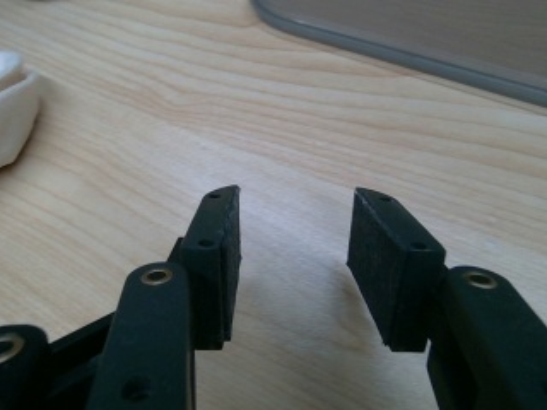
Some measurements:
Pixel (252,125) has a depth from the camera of 15 centimeters.
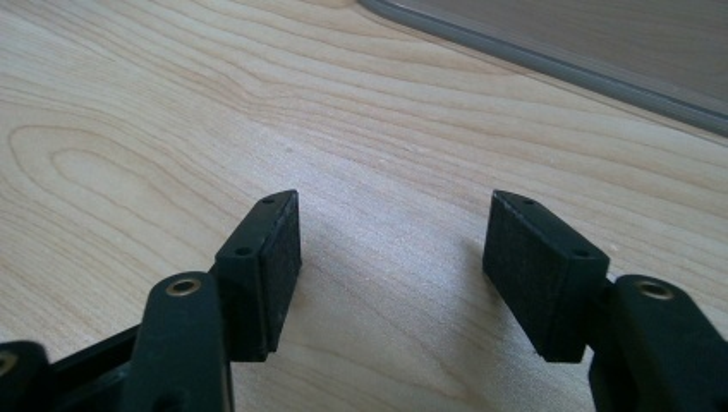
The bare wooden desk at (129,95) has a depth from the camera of 14 centimeters.
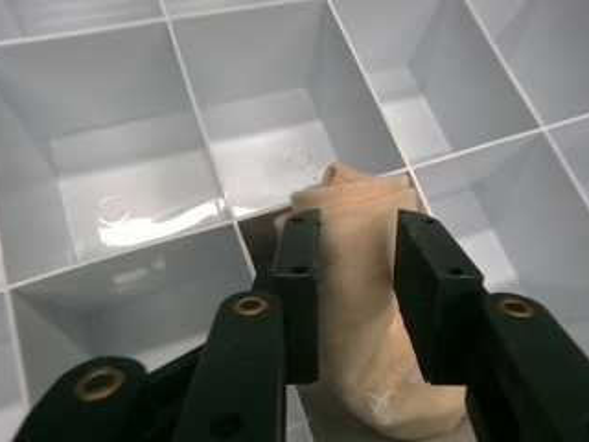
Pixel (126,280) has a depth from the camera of 14 centimeters.
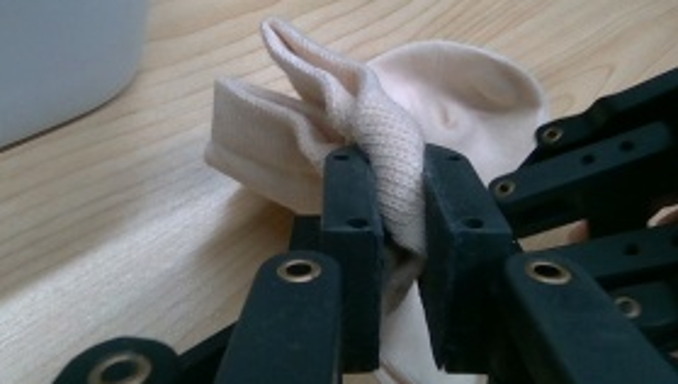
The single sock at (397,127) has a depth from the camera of 10 centimeters.
